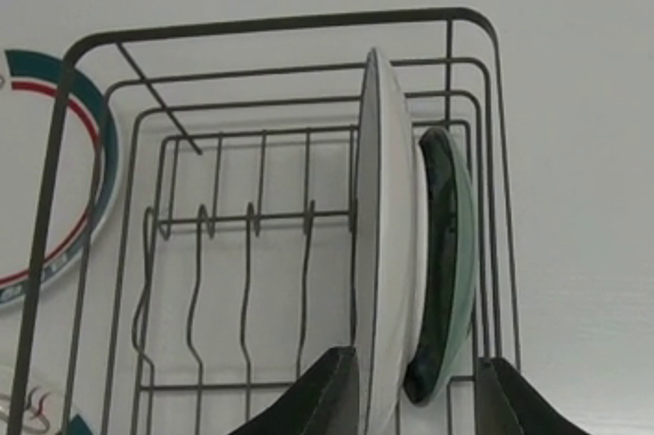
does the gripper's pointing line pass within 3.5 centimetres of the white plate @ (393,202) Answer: no
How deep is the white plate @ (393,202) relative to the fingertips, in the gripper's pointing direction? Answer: approximately 13.5 centimetres
